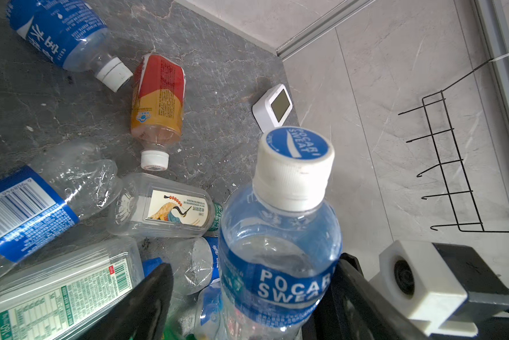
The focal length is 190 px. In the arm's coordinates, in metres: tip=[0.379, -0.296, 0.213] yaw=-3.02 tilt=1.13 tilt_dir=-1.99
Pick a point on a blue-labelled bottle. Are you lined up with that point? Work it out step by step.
Blue-labelled bottle: at (261, 285)
Spot straight below the gripper: (139, 267)
Gap right in the picture ≈ -0.009 m (as if seen from straight overhead; perspective puts the point's pixel right of the landing spot)
Gap up in the picture ≈ -0.002 m
Picture right, in the arm's axes = (cos(yaw), sin(yaw)) = (cos(-3.02), sin(-3.02)) = (-0.993, -0.121)
Picture up, in the arm's axes = (-sin(yaw), cos(yaw)) = (0.121, -0.993)
Move = gap right × picture right + gap up × picture up = -0.009 × (-0.993, -0.121) + (-0.002) × (0.121, -0.993) = (0.009, 0.003) m
Target = tip + move = (0.379, -0.296) + (0.009, 0.003) = (0.388, -0.293) m
Distance to move = √(0.009² + 0.003²) = 0.009 m
Lined up (within 0.02 m)? 0.009 < 0.02, so yes
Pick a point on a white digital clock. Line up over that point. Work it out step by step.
White digital clock: at (273, 107)
Spot straight below the gripper: (139, 267)
Gap right in the picture ≈ 0.231 m
Gap up in the picture ≈ 0.312 m
Picture right, in the arm's axes = (cos(yaw), sin(yaw)) = (cos(-3.02), sin(-3.02)) = (-0.993, -0.121)
Picture up, in the arm's axes = (-sin(yaw), cos(yaw)) = (0.121, -0.993)
Move = gap right × picture right + gap up × picture up = 0.231 × (-0.993, -0.121) + 0.312 × (0.121, -0.993) = (-0.192, -0.338) m
Target = tip + move = (0.379, -0.296) + (-0.192, -0.338) = (0.187, -0.634) m
Distance to move = √((-0.192)² + (-0.338)²) = 0.389 m
Lined up before moving (within 0.02 m)? 0.389 ≥ 0.02, so no
